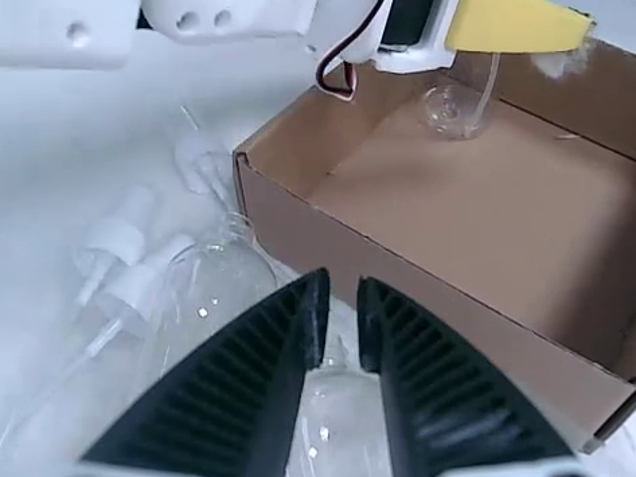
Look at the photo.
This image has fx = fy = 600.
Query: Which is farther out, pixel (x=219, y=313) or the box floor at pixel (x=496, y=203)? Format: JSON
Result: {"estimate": "box floor at pixel (x=496, y=203)"}
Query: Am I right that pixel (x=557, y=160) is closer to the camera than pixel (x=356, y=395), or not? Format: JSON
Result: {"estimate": false}
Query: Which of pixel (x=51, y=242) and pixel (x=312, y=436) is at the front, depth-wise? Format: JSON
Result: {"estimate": "pixel (x=312, y=436)"}
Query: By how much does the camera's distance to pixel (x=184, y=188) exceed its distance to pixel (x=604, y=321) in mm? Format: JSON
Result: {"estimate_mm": 51}
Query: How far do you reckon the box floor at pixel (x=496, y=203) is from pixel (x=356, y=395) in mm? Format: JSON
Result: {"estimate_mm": 124}
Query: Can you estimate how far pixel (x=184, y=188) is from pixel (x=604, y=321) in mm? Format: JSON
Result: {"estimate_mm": 202}
